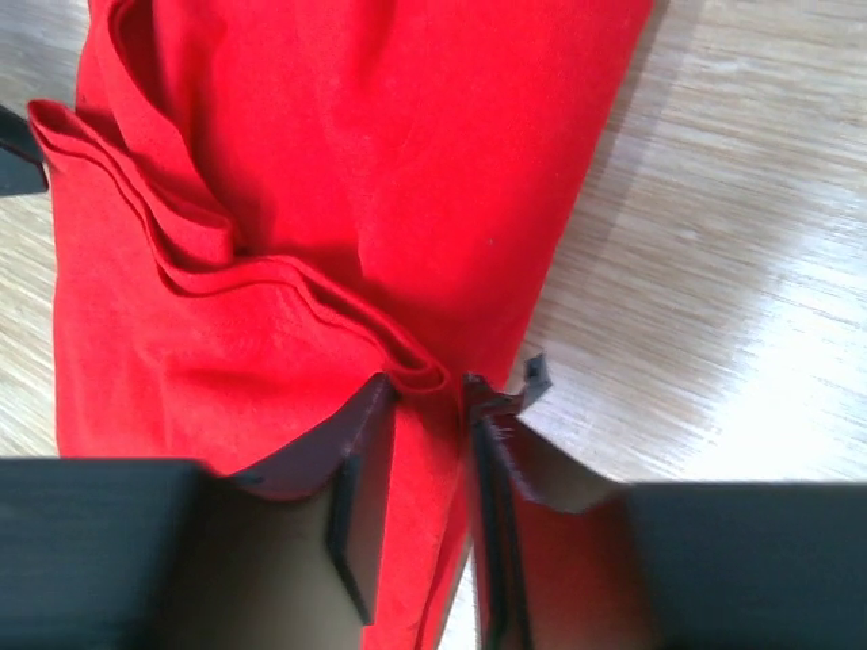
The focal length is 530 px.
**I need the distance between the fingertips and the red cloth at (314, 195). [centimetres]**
7.7 centimetres

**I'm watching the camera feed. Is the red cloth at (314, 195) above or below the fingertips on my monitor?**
above

